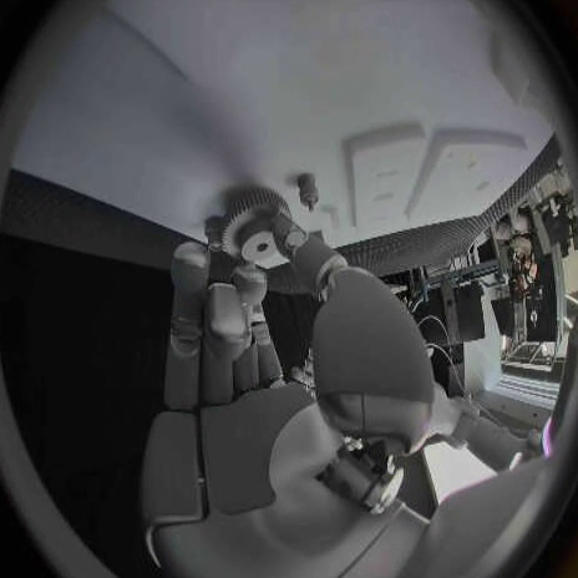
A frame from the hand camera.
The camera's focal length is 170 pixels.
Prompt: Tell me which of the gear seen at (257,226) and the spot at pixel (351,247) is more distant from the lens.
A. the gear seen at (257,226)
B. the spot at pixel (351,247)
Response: B. the spot at pixel (351,247)

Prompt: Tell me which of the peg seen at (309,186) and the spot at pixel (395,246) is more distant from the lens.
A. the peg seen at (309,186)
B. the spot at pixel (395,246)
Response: B. the spot at pixel (395,246)

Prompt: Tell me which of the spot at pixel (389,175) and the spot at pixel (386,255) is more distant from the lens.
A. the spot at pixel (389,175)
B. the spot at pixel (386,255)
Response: B. the spot at pixel (386,255)

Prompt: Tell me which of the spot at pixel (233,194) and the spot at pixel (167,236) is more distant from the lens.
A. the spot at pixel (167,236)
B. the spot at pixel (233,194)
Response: A. the spot at pixel (167,236)

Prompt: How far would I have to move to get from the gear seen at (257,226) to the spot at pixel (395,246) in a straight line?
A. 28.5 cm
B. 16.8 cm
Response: A. 28.5 cm

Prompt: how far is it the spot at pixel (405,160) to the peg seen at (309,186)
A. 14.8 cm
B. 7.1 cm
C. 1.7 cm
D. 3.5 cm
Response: B. 7.1 cm

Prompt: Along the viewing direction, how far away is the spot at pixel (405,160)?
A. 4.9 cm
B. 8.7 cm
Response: B. 8.7 cm

